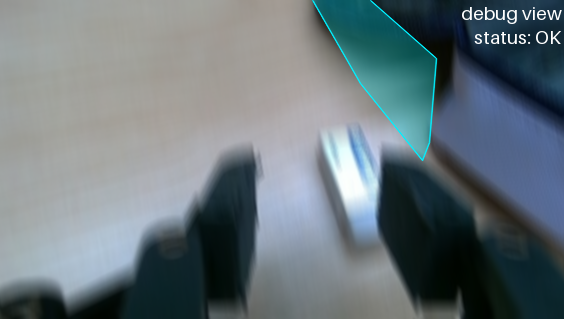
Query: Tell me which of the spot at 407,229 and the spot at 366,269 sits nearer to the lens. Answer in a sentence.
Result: The spot at 407,229 sits closer.
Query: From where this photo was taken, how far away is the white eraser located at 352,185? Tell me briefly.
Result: Close to 12.7 centimetres.
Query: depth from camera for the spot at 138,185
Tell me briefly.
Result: Roughly 13.7 centimetres from the viewpoint.
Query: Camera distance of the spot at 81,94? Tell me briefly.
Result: Roughly 16.3 centimetres from the viewpoint.
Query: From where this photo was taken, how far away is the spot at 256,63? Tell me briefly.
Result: Estimated at 18.0 centimetres.
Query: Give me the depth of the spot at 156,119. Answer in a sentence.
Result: I'd estimate 15.7 centimetres.
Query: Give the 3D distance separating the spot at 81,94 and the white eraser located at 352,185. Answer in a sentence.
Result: My estimate is 13.0 centimetres.
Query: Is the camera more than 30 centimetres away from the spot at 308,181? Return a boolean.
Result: false
